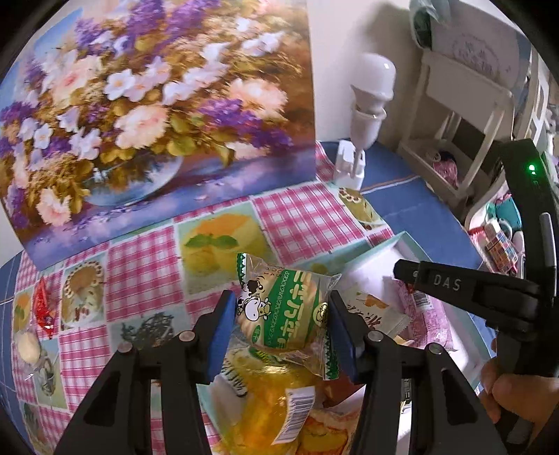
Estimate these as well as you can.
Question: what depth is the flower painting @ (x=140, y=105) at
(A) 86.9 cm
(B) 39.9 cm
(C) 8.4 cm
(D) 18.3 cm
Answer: D

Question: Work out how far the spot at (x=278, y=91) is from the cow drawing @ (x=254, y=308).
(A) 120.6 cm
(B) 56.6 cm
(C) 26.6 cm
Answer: C

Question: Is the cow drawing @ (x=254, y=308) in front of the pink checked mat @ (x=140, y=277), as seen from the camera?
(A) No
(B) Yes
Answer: B

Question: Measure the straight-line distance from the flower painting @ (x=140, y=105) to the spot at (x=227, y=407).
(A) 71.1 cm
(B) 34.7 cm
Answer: B

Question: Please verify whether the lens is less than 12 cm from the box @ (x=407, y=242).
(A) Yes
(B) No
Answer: B

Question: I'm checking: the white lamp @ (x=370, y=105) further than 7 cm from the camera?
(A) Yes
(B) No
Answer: A

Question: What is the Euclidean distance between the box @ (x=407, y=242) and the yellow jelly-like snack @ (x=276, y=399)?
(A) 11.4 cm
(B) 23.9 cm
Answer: B

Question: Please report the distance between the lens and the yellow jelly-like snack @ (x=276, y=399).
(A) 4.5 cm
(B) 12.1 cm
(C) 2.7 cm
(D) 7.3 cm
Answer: B

